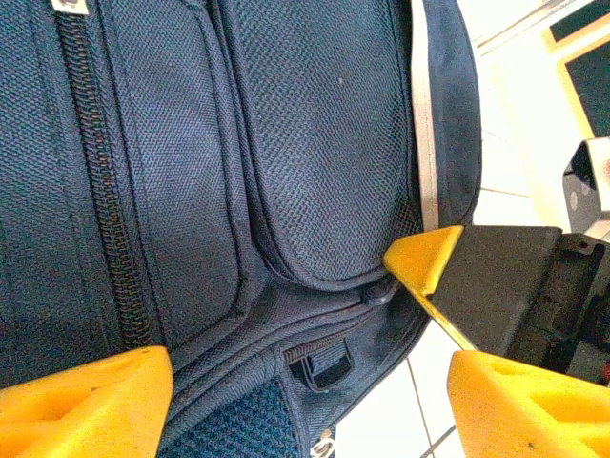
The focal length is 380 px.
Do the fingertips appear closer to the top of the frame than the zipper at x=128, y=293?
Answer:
No
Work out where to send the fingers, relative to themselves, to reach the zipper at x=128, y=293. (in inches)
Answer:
Left 1.9 inches / up 0.5 inches / forward 0.6 inches
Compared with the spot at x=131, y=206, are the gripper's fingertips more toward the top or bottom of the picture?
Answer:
Bottom
